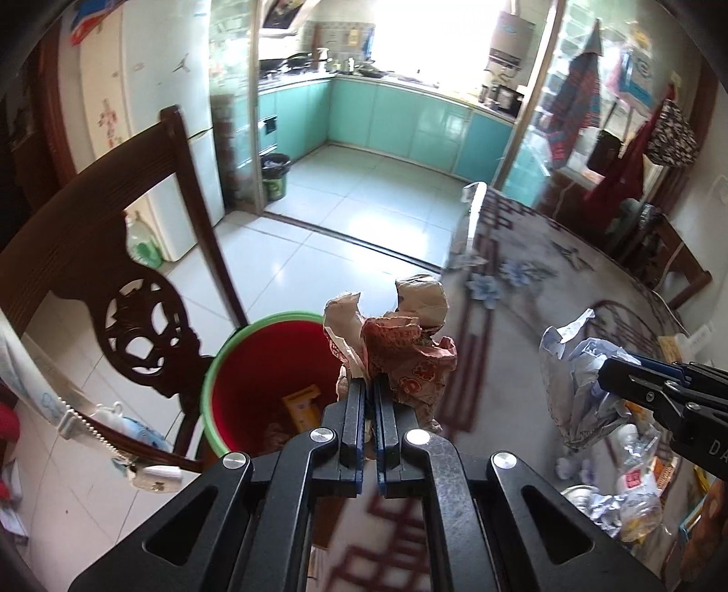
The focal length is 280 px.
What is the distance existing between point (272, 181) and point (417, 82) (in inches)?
70.51

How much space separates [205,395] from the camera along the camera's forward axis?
315 mm

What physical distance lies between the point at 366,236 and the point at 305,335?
1.296 metres

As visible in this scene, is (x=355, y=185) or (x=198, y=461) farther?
(x=355, y=185)

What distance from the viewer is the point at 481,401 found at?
0.914ft

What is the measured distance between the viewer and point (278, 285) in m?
1.320

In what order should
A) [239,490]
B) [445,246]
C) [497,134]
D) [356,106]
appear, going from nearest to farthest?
[239,490], [445,246], [497,134], [356,106]

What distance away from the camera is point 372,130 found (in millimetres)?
2307

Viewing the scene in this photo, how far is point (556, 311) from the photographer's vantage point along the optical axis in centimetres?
38.5

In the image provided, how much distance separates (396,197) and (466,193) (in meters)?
1.450

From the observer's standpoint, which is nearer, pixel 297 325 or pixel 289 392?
pixel 297 325

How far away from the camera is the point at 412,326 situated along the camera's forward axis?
0.407 feet

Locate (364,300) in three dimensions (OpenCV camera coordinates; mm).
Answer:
(-4, -32, 1333)

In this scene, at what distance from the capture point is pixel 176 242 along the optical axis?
1.262m

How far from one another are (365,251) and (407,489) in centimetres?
152.3

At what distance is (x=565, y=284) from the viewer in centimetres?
43.4

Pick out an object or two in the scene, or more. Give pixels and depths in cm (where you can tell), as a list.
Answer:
- yellow box (301, 405): 51.8 cm
- dark wooden chair (113, 291)

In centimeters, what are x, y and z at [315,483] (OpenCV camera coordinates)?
(-1.4, 4.9, 6.6)
